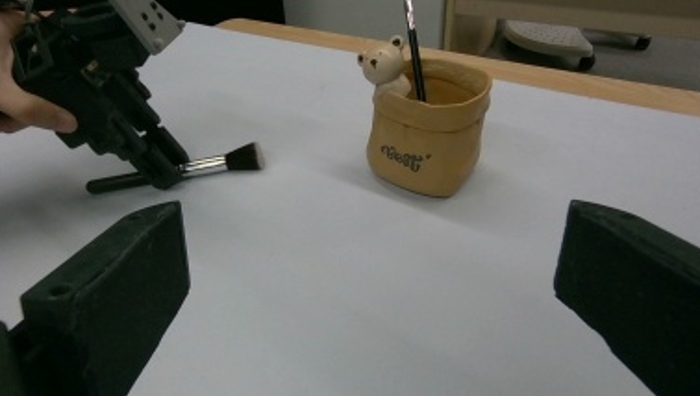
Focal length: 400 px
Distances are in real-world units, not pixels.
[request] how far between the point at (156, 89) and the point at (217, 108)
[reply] approx 10.7 cm
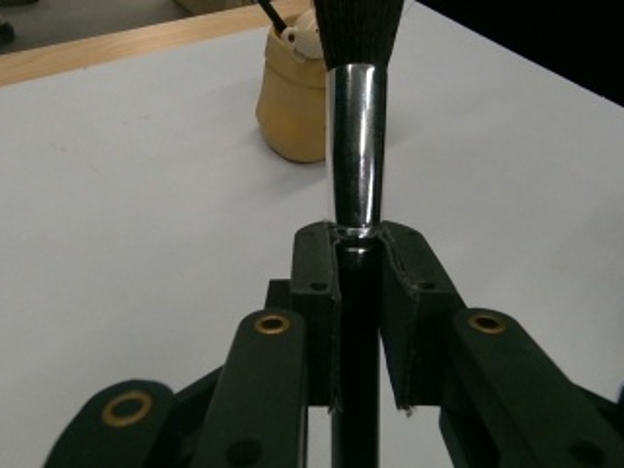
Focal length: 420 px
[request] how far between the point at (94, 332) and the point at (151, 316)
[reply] approx 2.7 cm
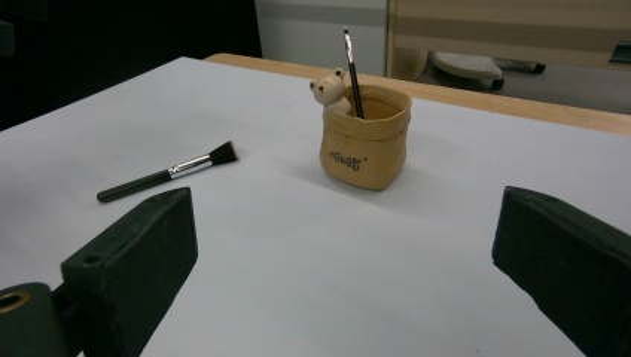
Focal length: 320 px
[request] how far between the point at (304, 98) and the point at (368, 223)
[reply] approx 26.1 cm
